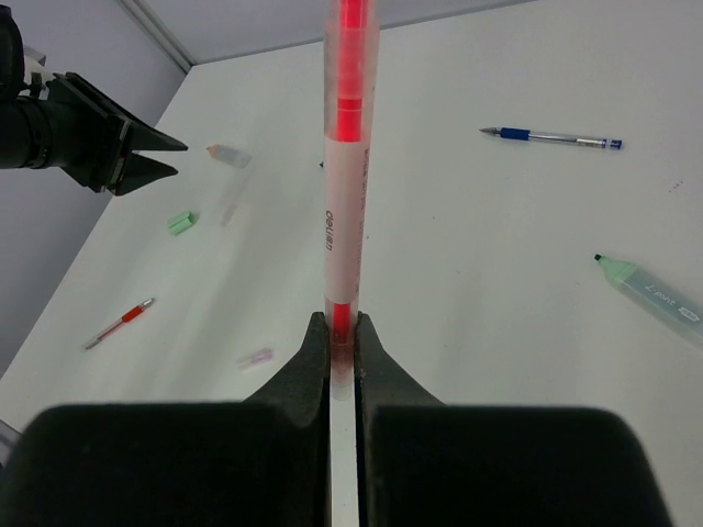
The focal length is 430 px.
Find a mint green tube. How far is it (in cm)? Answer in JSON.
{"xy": [665, 302], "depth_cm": 31.2}
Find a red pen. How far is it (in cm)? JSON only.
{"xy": [137, 310], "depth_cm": 57.9}
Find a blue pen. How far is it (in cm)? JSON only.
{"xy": [519, 134], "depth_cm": 44.3}
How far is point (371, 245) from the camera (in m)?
0.466
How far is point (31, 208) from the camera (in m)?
0.705
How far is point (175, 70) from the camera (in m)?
0.900
